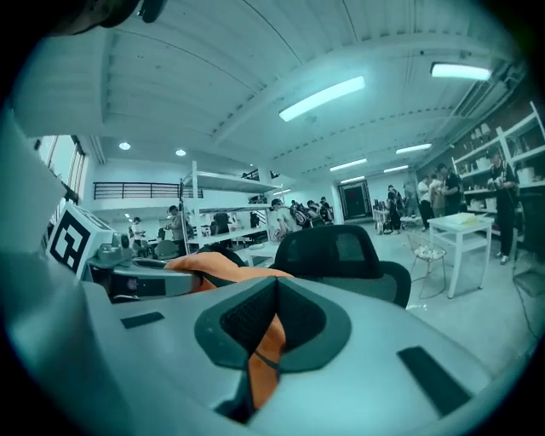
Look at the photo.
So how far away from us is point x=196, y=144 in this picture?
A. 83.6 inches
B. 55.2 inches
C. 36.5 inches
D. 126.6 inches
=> A
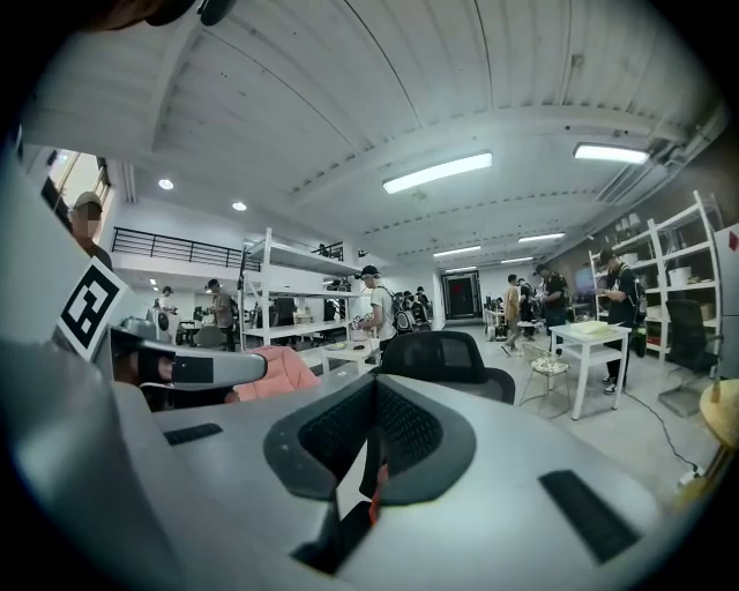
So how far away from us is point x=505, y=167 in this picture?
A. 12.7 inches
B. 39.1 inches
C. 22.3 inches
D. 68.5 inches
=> D
